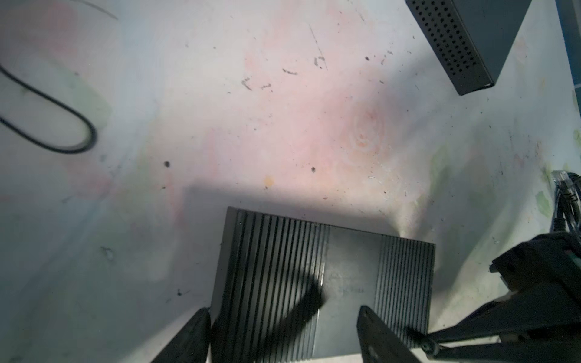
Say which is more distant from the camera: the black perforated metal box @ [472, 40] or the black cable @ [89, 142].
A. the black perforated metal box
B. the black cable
A. the black perforated metal box

